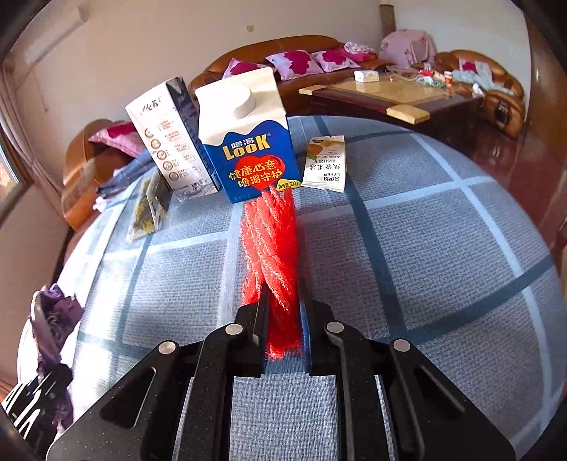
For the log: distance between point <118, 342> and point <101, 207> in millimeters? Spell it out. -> nine hundred eleven millimetres
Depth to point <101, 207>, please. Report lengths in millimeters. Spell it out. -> seven hundred twenty-eight millimetres
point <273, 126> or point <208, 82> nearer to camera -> point <273, 126>
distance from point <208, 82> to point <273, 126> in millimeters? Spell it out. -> two thousand two hundred twenty millimetres
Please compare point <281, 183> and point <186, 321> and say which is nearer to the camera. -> point <186, 321>
